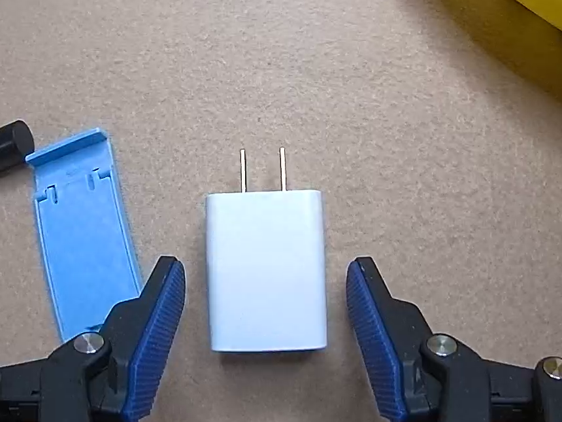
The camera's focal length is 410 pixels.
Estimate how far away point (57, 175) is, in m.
0.144
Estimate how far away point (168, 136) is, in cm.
15.0
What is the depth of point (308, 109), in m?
0.150
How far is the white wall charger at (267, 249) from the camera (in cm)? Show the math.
True span ≈ 3.4 cm
Edges: (206, 251), (324, 248)
Span in the image = √((324 − 206)² + (251 − 248)²) = 118 px
Depth = focal length × true span / span in the image = 410 × 3.4 / 118 = 11.8 cm
